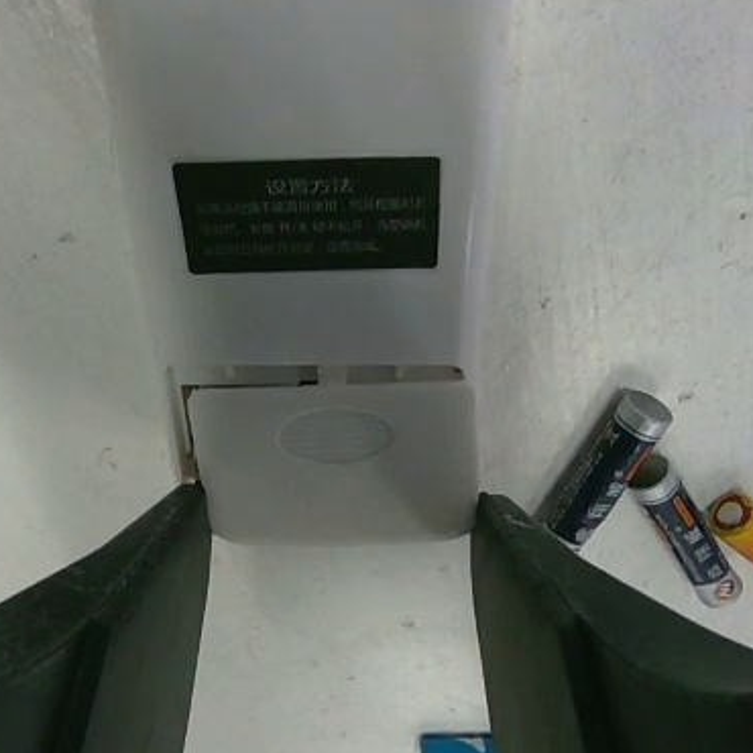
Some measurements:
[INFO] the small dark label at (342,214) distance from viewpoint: 11.1 centimetres
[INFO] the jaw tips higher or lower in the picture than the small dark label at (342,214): lower
